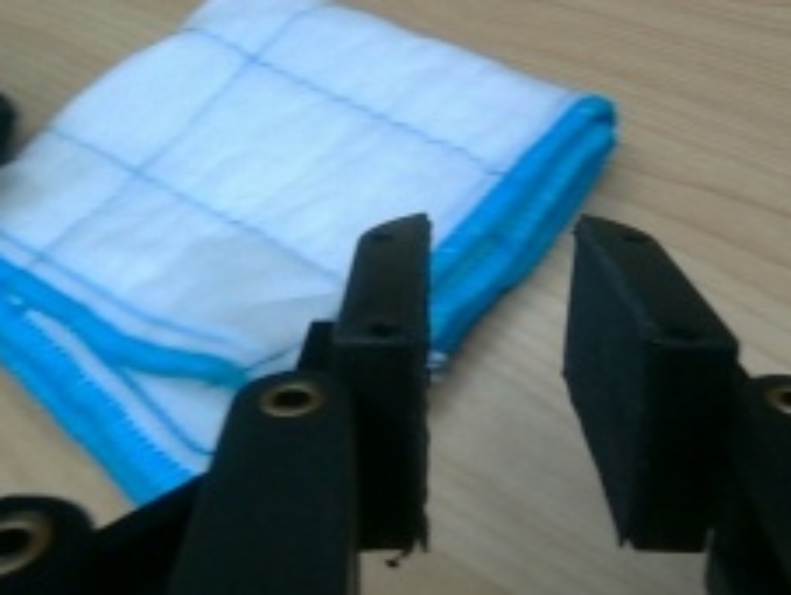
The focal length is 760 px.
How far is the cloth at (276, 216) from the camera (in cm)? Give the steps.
Physical size ≈ 13.7 cm
Edge pixels: (39, 398), (482, 61)
Size in the image = √((482 - 39)² + (398 - 61)²) = 557 px
Distance = focal length · physical size / size in the image = 760 · 13.7 / 557 = 18.7 cm
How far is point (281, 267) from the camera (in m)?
0.177
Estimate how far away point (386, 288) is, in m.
0.084
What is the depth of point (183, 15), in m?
0.286
